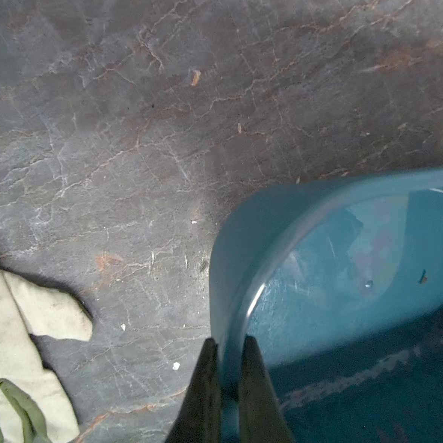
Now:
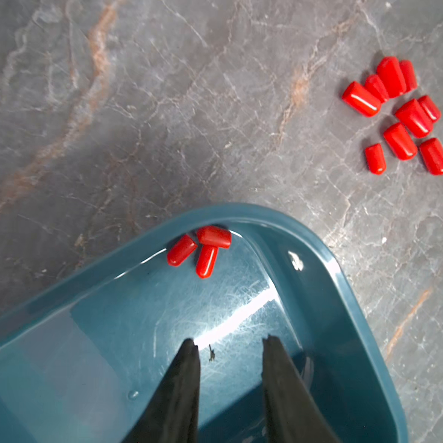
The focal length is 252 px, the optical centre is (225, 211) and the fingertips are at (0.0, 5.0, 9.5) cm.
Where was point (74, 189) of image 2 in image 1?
[428, 85]
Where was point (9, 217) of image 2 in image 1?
[377, 79]
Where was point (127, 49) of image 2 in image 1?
out of view
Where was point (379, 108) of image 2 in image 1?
out of view
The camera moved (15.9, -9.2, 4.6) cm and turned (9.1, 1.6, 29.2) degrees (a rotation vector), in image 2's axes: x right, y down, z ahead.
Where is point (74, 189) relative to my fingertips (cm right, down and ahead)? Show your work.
Same point in image 1: (428, 85)
Lens distortion: small
With the camera's turn undone = (428, 85) rotated by (-9.1, -1.6, -29.2) degrees = (332, 61)
Parallax in x = 332 - 74 = 258 px
Pixels from centre = 332 - 225 = 107 px
Depth = (focal length · move right - pixels from centre · move ahead) / parallax = (252 · 15.9 - 107 · 4.6) / 258 = (4006.8 - 492.2) / 258 = 3514.6 / 258 = 13.6 cm
Right of the camera = (x - centre x) · depth / focal length = (74 - 225) · 13.6 / 252 = -8.1 cm
Down from the camera = (y - centre y) · depth / focal length = (189 - 211) · 13.6 / 252 = -1.2 cm
Offset = (right, down, depth) - fingertips = (-8.1, -1.2, 13.6) - (0.0, 5.0, 9.5) = (-8.1, -6.2, 4.1) cm
Between the fingers? no
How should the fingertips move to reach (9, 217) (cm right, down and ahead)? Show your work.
Same point in image 1: (377, 79)
Lens distortion: small
With the camera's turn undone = (377, 79) rotated by (-9.1, -1.6, -29.2) degrees = (290, 77)
Parallax in x = 290 - 9 = 281 px
Pixels from centre = 290 - 225 = 65 px
Depth = (focal length · move right - pixels from centre · move ahead) / parallax = (252 · 15.9 - 65 · 4.6) / 281 = (4006.8 - 299) / 281 = 3707.8 / 281 = 13.2 cm
Right of the camera = (x - centre x) · depth / focal length = (9 - 225) · 13.2 / 252 = -11.3 cm
Down from the camera = (y - centre y) · depth / focal length = (217 - 211) · 13.2 / 252 = 0.3 cm
Offset = (right, down, depth) - fingertips = (-11.3, 0.3, 13.2) - (0.0, 5.0, 9.5) = (-11.3, -4.7, 3.7) cm
Between the fingers? no
